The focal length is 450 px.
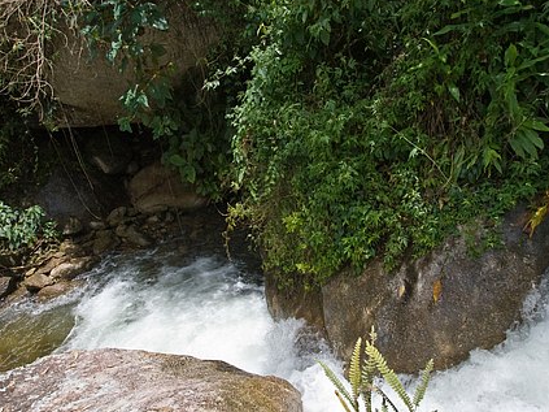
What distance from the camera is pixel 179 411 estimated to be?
8.68ft

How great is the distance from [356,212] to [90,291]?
413 centimetres

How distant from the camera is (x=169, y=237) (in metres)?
7.08

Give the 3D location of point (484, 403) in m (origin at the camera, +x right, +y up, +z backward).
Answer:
(1.43, -1.34, -3.06)

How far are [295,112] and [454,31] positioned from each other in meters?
1.37

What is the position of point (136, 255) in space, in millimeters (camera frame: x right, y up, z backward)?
(-2070, -743, -6808)

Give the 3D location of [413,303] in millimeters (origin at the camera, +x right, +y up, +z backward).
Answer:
(1067, -747, -3450)

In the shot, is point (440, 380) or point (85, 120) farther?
point (85, 120)

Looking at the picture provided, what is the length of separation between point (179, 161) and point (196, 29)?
68.0 inches

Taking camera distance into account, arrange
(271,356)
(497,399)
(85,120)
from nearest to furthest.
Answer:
(497,399) < (271,356) < (85,120)

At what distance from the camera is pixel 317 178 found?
12.7 ft

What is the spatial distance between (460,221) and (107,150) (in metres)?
6.11

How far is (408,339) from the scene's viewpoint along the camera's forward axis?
3.47 meters

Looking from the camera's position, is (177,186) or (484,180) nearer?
(484,180)

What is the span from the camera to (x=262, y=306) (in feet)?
17.5

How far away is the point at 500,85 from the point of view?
3.00 meters

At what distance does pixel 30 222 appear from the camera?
6630mm

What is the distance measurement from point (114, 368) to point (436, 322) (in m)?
2.51

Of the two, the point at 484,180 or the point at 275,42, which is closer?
the point at 484,180

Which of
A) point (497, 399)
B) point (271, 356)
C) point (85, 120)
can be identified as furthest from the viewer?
point (85, 120)

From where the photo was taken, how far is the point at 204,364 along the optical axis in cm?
367

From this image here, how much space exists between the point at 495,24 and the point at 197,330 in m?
4.12

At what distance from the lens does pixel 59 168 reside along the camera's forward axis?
7.38 m
